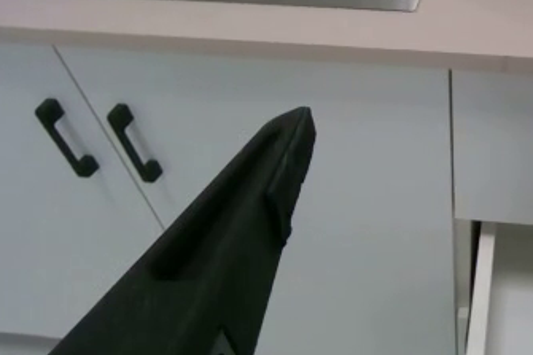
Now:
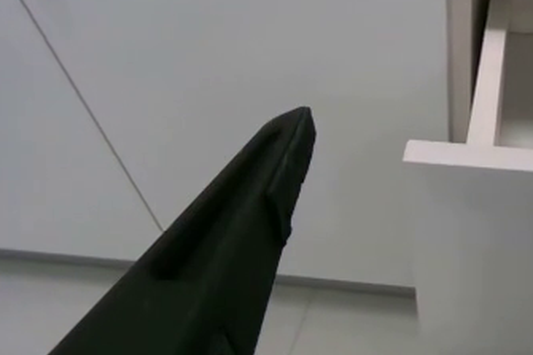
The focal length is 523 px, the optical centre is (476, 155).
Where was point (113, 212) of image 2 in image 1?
hidden
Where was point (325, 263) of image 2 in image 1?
out of view
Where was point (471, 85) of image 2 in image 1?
[470, 264]
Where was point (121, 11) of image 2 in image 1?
hidden
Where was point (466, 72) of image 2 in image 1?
[466, 259]
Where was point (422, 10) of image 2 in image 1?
[436, 229]
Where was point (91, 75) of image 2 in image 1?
hidden
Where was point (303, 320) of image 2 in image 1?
out of view
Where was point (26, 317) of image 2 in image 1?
out of view
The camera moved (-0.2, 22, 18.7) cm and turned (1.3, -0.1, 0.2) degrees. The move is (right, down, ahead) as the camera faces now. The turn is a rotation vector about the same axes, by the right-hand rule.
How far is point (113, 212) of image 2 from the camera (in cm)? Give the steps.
Same point in image 1: hidden, so can't triangulate
Estimated depth: about 64.1 cm
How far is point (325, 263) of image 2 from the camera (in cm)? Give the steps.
Same point in image 1: out of view, so can't triangulate
Estimated depth: about 65.7 cm
